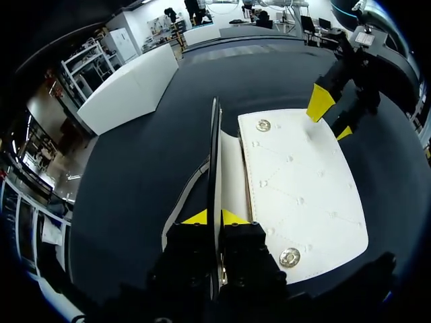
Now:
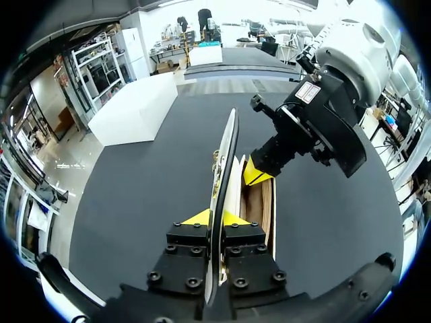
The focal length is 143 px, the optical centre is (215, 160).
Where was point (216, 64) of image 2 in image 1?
[215, 39]
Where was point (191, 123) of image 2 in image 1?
[200, 85]
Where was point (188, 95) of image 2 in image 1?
[191, 65]
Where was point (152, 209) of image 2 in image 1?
[158, 196]
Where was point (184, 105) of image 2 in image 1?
[188, 73]
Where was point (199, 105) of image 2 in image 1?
[205, 69]
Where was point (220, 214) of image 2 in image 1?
on the gripper
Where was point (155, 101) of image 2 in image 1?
[152, 68]
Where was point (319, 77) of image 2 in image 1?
moved
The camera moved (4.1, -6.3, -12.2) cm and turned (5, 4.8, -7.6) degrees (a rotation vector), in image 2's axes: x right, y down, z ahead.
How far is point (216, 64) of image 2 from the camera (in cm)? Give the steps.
In image 1: (215, 39)
Lens distortion: too large to triangulate
Depth ≈ 111.0 cm
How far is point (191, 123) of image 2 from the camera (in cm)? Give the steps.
In image 1: (200, 85)
Lens distortion: too large to triangulate
Depth ≈ 53.8 cm
